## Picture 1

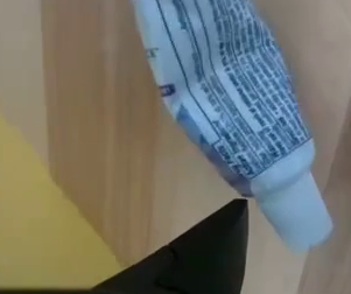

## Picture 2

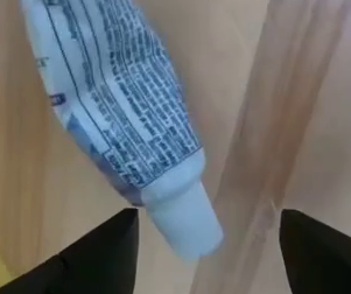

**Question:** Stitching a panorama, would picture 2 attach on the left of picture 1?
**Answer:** no

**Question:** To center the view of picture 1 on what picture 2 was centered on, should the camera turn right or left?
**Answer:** right

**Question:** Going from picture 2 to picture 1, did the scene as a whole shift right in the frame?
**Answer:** yes

